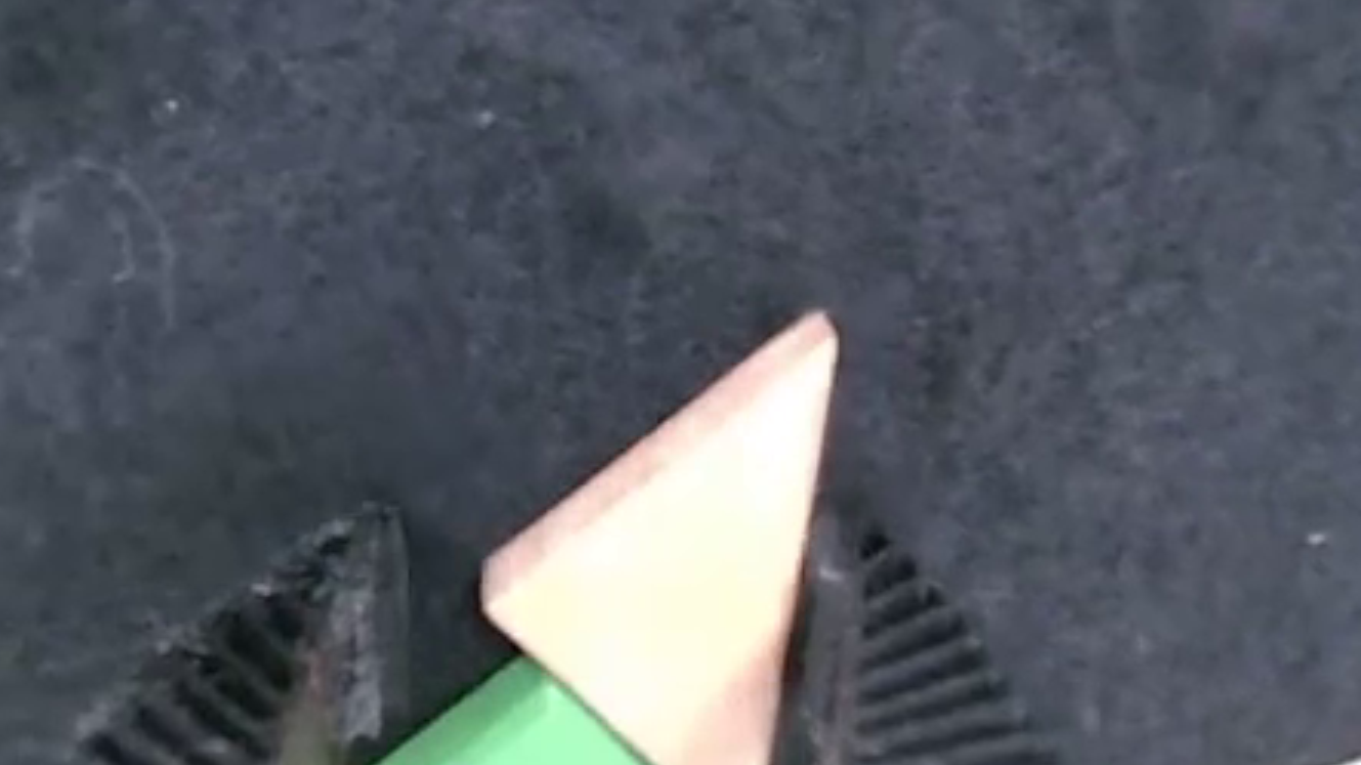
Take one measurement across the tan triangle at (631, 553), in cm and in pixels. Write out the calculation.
Real size ≈ 2.4 cm
Endpoints: (521, 534), (799, 583)
Size in pixels = √((799 − 521)² + (583 − 534)²) = 282 px
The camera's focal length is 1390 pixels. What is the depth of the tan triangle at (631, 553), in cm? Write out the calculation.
Depth = focal length × real size / size in pixels = 1390 × 2.4 / 282 = 11.8 cm
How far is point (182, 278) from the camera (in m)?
0.112
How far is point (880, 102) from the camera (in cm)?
10.7
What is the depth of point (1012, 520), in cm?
12.2
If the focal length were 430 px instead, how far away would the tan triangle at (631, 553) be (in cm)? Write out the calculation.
Depth = focal length × real size / size in pixels = 430 × 2.4 / 282 = 3.7 cm
